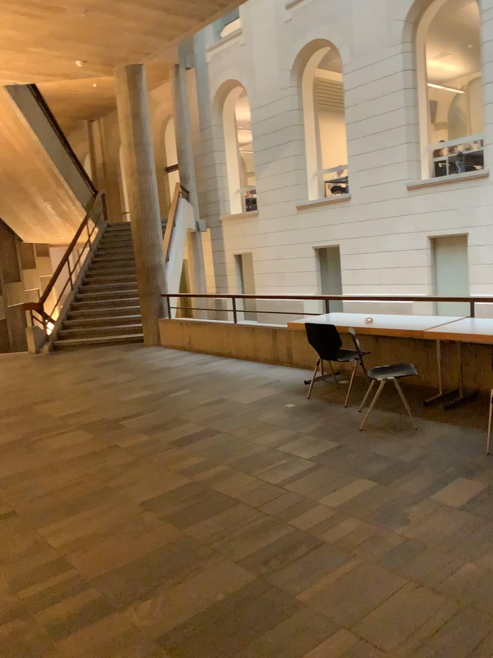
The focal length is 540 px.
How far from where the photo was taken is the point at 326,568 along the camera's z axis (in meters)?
2.65

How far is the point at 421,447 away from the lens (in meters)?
4.09

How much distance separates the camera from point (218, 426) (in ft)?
16.4

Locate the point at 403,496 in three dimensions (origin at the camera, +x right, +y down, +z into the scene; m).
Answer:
(0.95, 1.03, 3.33)

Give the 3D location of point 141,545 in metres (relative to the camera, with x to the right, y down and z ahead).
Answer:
(-0.59, 1.20, 3.01)

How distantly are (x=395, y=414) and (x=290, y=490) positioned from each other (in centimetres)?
172

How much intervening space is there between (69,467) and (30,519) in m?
0.80

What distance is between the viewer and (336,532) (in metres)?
2.98

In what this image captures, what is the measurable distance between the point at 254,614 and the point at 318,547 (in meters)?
0.59

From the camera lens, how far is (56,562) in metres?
2.89

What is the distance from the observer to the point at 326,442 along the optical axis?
4.36m

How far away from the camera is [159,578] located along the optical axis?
8.82ft

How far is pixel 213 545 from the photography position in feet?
9.70

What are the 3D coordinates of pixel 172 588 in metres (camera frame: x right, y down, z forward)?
(-0.36, 1.25, 2.60)

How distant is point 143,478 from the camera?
3922mm
